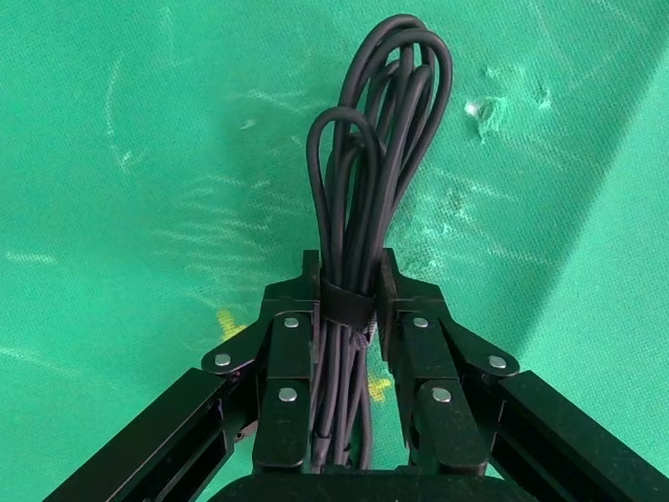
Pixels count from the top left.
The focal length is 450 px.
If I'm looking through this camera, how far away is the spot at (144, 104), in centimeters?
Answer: 15.5 cm
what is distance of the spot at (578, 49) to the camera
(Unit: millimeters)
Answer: 146 mm
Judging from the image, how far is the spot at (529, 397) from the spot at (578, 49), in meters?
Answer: 0.112 m
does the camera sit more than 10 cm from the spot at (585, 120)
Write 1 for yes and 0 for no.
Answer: 1
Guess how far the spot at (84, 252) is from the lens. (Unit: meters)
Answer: 0.175 m
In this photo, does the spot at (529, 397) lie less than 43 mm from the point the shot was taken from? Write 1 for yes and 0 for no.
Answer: 0
